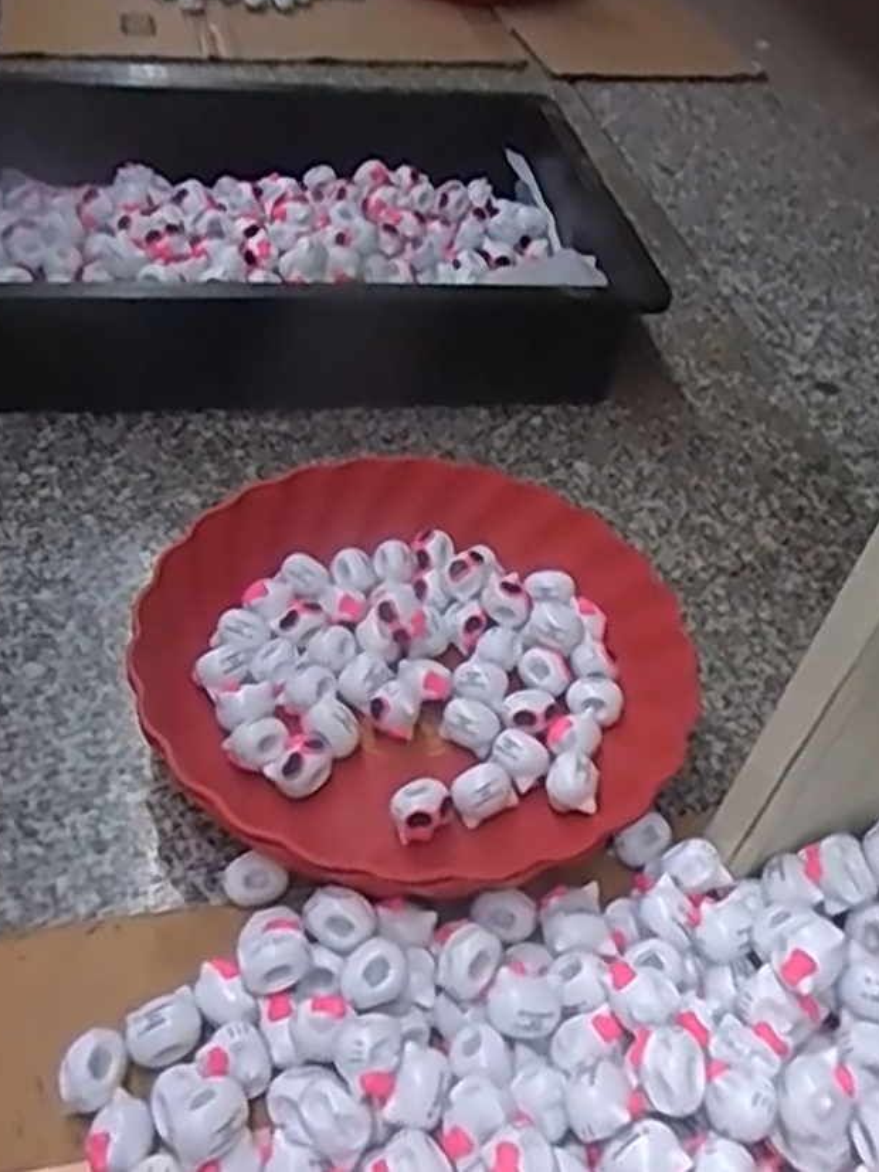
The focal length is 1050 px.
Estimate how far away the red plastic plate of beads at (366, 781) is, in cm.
48.7
